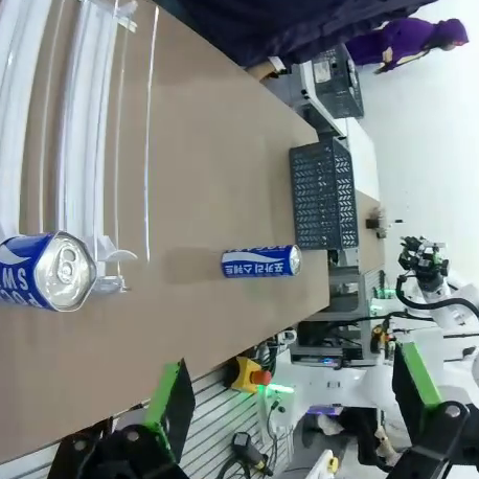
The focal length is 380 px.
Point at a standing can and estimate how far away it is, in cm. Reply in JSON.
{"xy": [260, 263], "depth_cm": 63.2}
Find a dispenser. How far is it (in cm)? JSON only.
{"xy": [4, 110], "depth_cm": 28.0}
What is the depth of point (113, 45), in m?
0.414
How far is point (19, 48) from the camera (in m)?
0.284
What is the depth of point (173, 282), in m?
0.533
